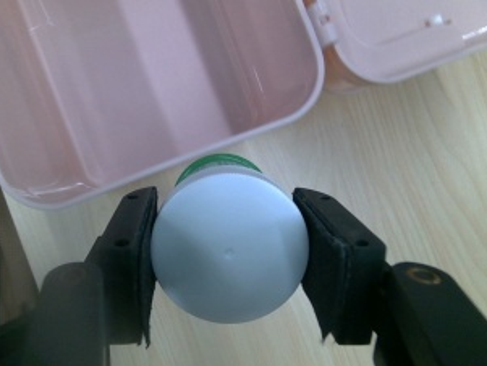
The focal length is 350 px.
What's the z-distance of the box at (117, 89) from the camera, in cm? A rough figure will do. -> around 28 cm
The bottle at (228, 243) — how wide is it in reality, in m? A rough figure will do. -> around 0.04 m
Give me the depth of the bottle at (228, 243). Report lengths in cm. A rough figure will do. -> around 9 cm
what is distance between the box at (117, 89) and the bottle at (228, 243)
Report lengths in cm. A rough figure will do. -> around 23 cm
